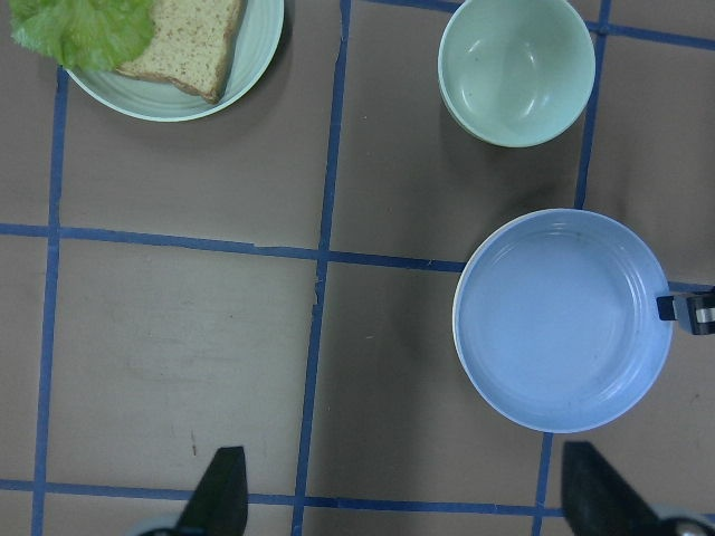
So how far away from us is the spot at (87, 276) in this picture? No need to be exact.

47 cm

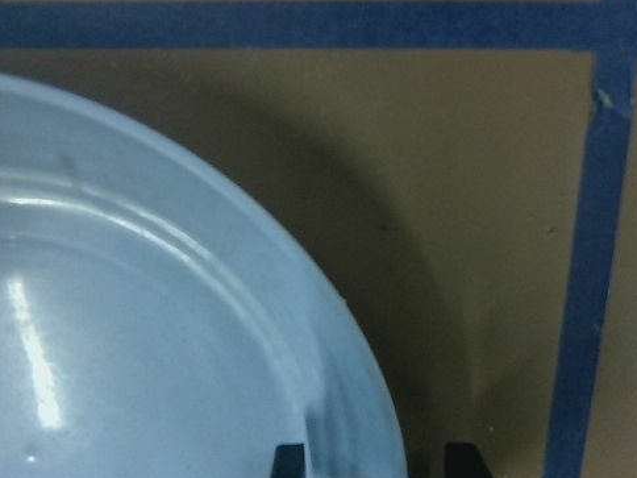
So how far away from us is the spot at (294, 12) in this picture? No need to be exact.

14 cm

